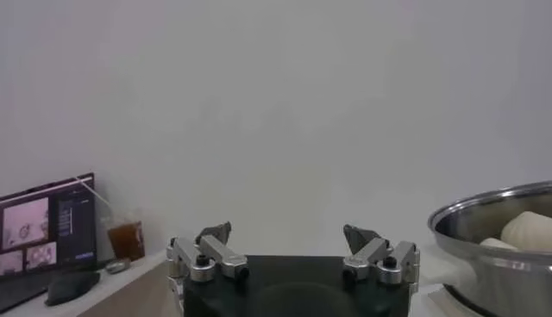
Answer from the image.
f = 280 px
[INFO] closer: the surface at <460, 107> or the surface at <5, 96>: The surface at <460, 107>.
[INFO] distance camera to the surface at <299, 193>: 69.3 centimetres.
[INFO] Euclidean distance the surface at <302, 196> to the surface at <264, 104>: 24.4 centimetres.
